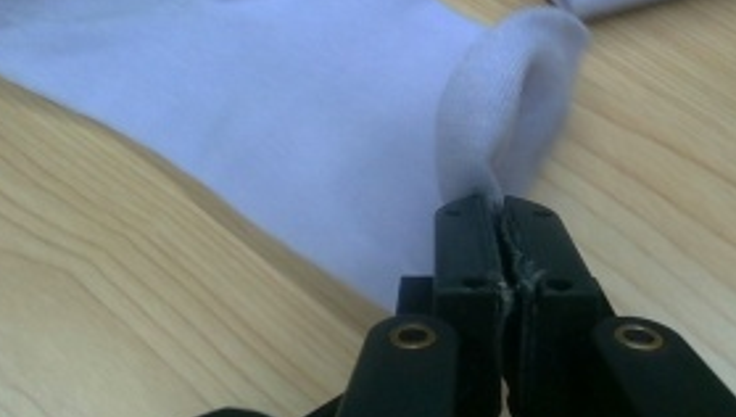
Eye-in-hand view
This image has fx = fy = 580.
**What's the range from the camera to the spot at (568,180)? (in inches)**
Depth: 5 inches.

**Quick one: depth of the sock at (233,77)? (in inches)**
Roughly 6 inches.

**I want the one farther from the camera, the spot at (199,199) or the spot at (212,407).**
I'd go with the spot at (199,199).

**What depth does the camera see the spot at (307,178) at? (in inches)**
The depth is 5 inches.

**please estimate depth for the spot at (43,281)
(in inches)**
Close to 5 inches.

**depth of the spot at (233,6)
(in inches)**
About 6 inches from the camera.

